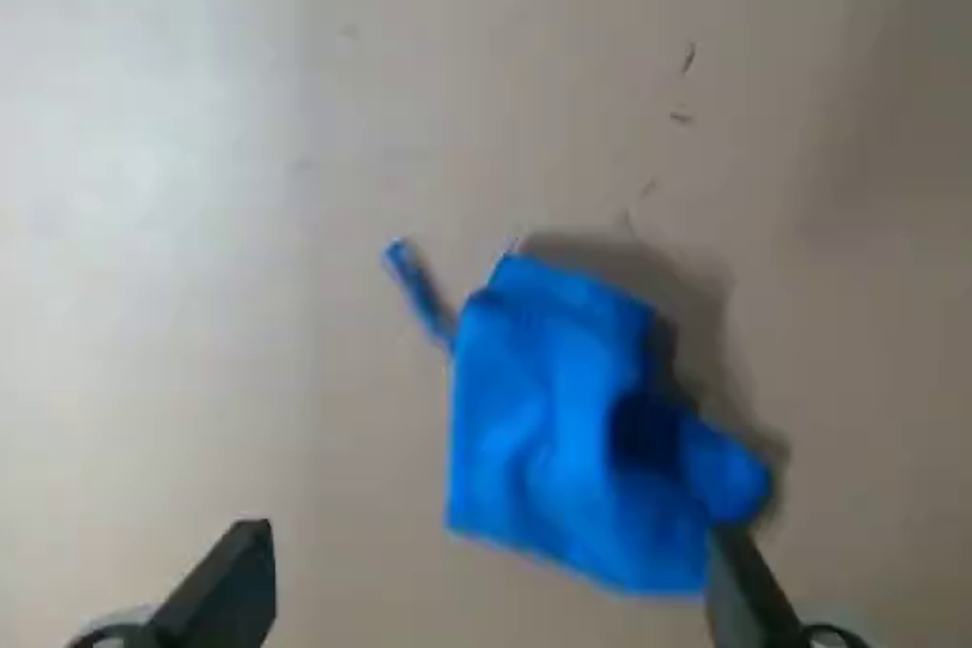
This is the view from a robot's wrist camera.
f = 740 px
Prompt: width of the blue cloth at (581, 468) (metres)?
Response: 0.141 metres

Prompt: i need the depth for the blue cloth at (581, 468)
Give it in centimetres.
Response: 28.3 centimetres

